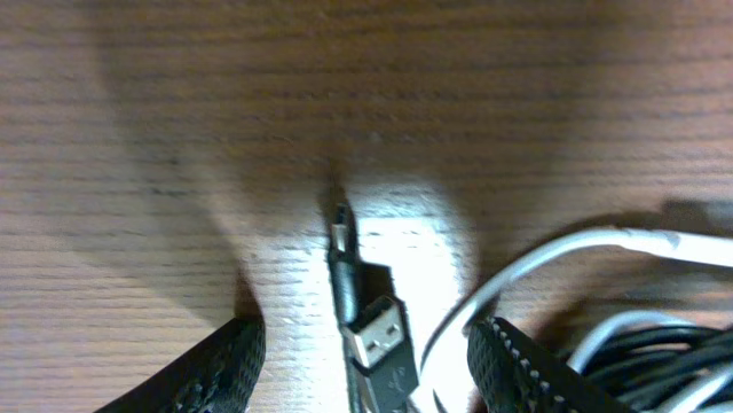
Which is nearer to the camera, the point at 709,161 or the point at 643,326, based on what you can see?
the point at 709,161

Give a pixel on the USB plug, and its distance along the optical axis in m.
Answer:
(380, 330), 0.088 m

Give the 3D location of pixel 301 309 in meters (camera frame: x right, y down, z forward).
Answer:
(-0.017, 0.025, 0.093)

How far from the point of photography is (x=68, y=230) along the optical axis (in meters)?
0.078

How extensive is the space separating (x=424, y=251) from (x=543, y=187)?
2.9cm

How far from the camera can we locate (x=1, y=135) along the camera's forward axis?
0.218 feet

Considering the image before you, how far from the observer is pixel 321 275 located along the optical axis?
0.087m

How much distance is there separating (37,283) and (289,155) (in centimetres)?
6.9

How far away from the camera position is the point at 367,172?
7.4 cm

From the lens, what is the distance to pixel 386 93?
0.215ft

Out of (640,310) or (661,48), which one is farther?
(640,310)

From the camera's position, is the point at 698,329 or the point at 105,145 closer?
the point at 105,145

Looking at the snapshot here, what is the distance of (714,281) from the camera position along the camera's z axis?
9.4 cm

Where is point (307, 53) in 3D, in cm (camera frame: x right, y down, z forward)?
(-1.0, -2.5, 6.2)

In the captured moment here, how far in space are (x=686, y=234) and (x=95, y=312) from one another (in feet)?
0.466

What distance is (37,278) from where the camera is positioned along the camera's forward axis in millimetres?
84

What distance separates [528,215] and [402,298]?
0.117ft

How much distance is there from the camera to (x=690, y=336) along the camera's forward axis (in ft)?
0.319
